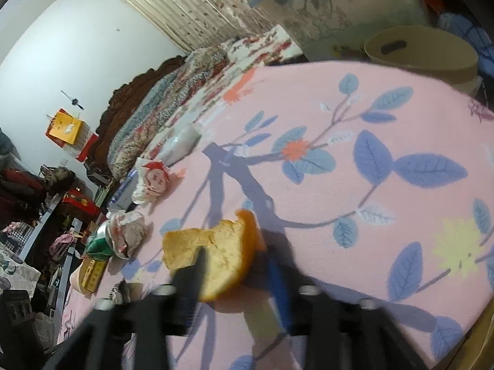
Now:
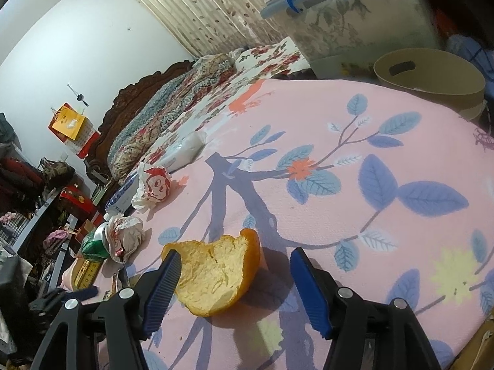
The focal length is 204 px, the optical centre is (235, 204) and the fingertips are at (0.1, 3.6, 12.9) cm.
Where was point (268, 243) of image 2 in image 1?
[266, 224]
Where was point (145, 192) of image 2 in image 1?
[145, 187]
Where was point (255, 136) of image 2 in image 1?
[249, 123]
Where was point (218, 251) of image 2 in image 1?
[218, 237]
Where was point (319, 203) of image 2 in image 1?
[315, 182]
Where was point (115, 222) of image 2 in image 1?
[117, 219]
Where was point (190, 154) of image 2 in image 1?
[186, 146]
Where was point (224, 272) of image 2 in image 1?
[224, 257]
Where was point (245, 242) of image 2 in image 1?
[243, 225]
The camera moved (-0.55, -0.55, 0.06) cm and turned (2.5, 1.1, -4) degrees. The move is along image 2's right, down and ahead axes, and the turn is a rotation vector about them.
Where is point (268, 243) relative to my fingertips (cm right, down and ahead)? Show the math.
In image 1: (266, 224)
Lens distortion: small
With the camera's turn undone = (266, 224) rotated by (-2.5, -1.1, 4) degrees = (260, 235)
Disparity in x = 260 - 268 = -8 px, too small to triangulate
Depth ~ 14.6 cm
Right of the camera = (x - centre x) * depth / focal length = (268 - 235) * 14.6 / 204 = 2.4 cm
Down from the camera = (y - centre y) * depth / focal length = (243 - 204) * 14.6 / 204 = 2.8 cm
Offset = (right, down, depth) - fingertips = (2.4, 2.8, 14.6) - (0.1, 3.6, 12.9) = (2.3, -0.8, 1.7) cm
Would closing now pinch that exact spot? no
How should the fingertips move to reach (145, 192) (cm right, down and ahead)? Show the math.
In image 1: (145, 187)
Lens distortion: small
With the camera's turn undone = (145, 187) rotated by (-2.5, -1.1, 4) degrees = (142, 189)
Disparity in x = 142 - 145 = -3 px, too small to triangulate
Depth ~ 30.3 cm
Right of the camera ~ -14.3 cm
Down from the camera ~ -1.9 cm
Offset = (right, down, depth) - fingertips = (-14.3, -1.9, 30.3) - (0.1, 3.6, 12.9) = (-14.4, -5.5, 17.4) cm
Would closing now pinch that exact spot? no
